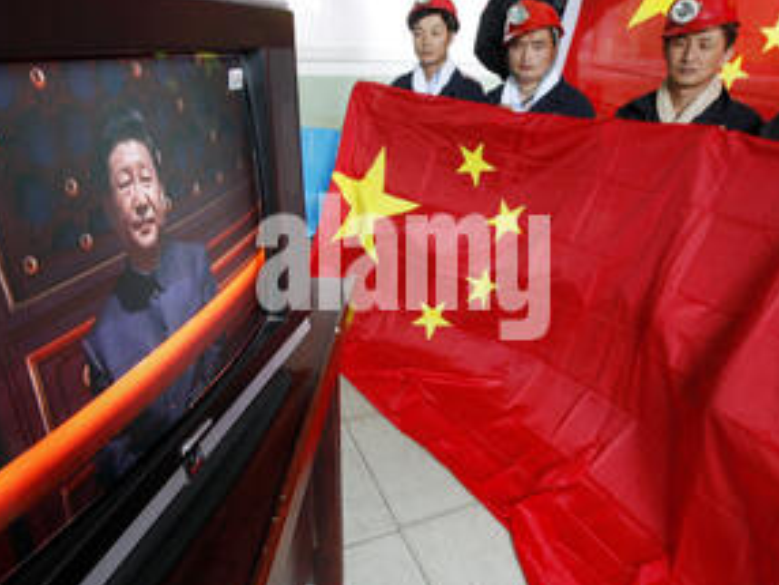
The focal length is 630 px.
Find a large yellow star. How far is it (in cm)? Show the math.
Position in the image: (369, 202)
Endpoints: (360, 243), (382, 151)
Apparent size = √((382 − 360)² + (243 − 151)²) = 95 px
Actual size ≈ 33.5 cm
Depth = focal length × actual size / apparent size = 630 × 33.5 / 95 = 222.2 cm
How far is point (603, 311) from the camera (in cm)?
161.8
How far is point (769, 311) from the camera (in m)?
1.27
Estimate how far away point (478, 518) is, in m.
1.57
